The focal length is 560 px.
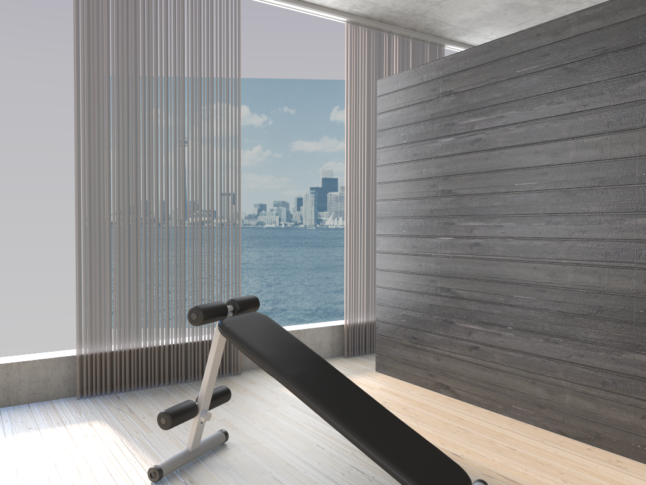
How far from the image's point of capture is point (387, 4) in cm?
426

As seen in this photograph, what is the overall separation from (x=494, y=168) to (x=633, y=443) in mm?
1558

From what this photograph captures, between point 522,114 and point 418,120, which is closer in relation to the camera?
point 522,114

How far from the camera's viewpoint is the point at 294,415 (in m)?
3.18

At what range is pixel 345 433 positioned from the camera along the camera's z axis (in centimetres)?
202

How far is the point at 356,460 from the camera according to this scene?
256cm

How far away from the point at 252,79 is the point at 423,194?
3096 centimetres

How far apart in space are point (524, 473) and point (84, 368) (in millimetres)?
2576

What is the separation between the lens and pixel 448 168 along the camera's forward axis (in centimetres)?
351

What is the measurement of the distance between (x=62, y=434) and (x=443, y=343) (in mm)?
2244

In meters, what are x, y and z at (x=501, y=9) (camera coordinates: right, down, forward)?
(1.39, -1.81, 4.36)

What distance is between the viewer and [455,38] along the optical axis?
502 centimetres

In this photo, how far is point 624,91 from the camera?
2.59 metres

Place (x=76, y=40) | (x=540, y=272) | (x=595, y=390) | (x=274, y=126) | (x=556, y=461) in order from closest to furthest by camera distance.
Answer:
1. (x=556, y=461)
2. (x=595, y=390)
3. (x=540, y=272)
4. (x=76, y=40)
5. (x=274, y=126)

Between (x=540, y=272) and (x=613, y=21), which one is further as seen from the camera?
(x=540, y=272)

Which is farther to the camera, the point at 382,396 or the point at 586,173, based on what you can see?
the point at 382,396

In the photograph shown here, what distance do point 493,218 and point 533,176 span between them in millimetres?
348

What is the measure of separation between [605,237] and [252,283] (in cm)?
3110

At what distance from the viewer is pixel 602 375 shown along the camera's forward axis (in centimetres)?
269

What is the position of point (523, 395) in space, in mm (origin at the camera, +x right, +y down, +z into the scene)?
(1102, 839, 3069)

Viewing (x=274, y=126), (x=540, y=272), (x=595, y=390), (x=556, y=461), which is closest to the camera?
(x=556, y=461)

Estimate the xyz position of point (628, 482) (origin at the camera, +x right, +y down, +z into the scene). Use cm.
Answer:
(128, 101, 235)

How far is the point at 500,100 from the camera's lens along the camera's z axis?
10.4 ft
